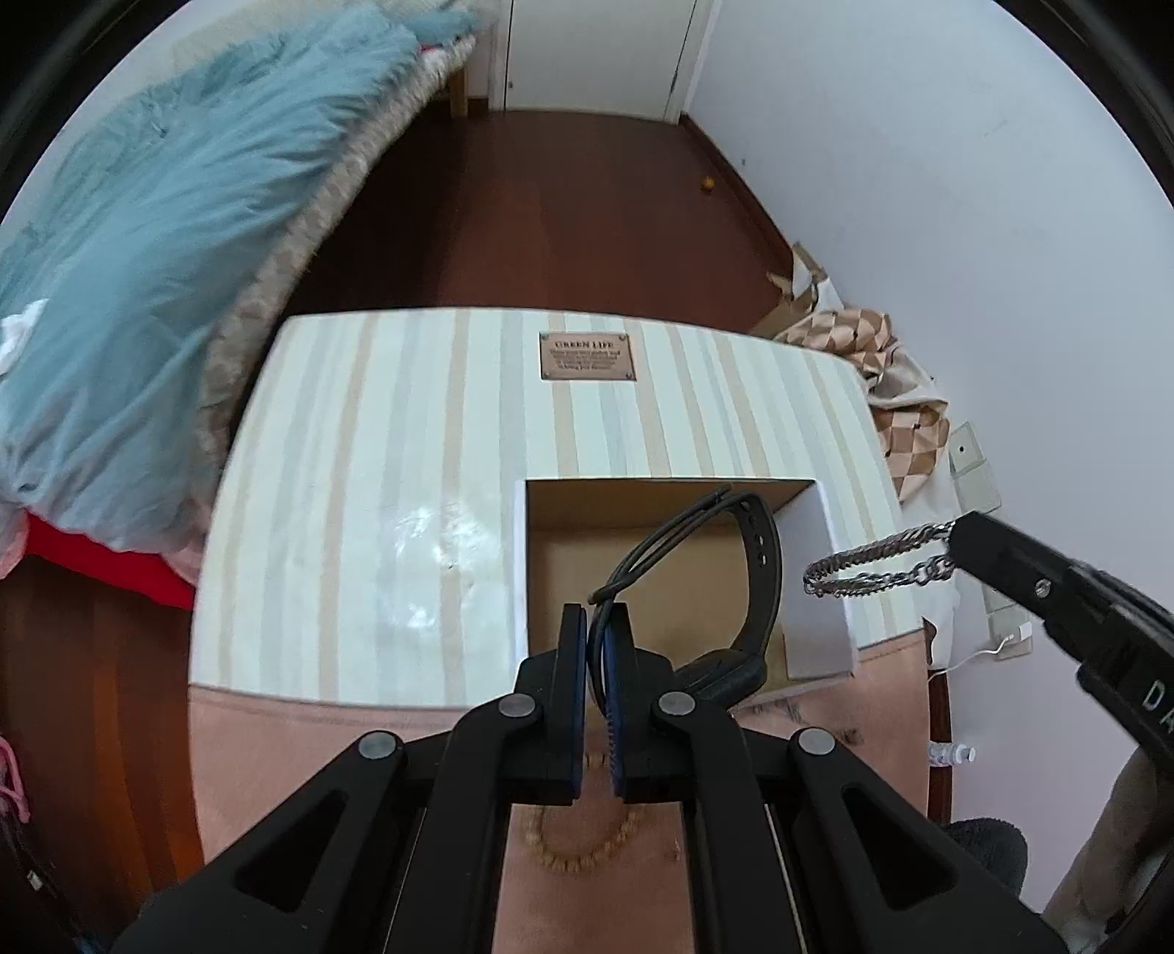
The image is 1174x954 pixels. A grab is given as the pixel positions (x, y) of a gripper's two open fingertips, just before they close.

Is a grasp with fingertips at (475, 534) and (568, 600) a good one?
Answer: Yes

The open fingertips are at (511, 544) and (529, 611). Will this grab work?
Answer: No

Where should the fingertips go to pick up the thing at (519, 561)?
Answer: [[494, 566], [546, 566]]

